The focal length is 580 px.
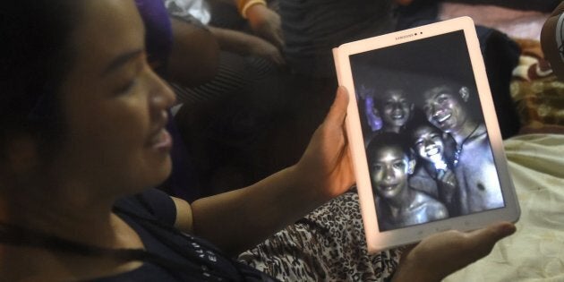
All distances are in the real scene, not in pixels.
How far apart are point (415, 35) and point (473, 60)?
2.4 inches

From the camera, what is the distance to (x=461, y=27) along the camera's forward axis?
58 centimetres

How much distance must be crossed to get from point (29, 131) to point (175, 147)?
26cm

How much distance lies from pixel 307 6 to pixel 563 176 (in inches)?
17.5

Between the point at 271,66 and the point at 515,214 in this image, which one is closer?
the point at 515,214

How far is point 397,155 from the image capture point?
0.57 m

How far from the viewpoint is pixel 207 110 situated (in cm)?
79

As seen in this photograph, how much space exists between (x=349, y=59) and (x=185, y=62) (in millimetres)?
181

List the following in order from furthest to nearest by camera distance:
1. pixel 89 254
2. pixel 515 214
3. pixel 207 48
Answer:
1. pixel 207 48
2. pixel 515 214
3. pixel 89 254

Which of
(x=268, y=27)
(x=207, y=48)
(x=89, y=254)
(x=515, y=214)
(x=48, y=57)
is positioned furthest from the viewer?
(x=268, y=27)

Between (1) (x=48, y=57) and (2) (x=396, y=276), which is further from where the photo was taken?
(2) (x=396, y=276)

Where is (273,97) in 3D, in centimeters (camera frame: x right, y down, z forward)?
(-1, -7, 87)

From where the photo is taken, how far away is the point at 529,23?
3.80ft

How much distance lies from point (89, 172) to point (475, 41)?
387 mm

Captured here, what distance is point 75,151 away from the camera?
0.38 meters

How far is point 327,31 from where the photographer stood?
0.86 meters

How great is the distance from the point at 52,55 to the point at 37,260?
160 millimetres

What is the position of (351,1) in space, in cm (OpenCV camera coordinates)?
(10, -21, 85)

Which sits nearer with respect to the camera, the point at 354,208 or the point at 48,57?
the point at 48,57

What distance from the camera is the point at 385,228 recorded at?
55cm

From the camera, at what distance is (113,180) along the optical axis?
0.41 metres

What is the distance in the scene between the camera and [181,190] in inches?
27.3

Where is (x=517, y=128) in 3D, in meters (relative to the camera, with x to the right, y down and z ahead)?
(0.39, -0.02, 0.96)
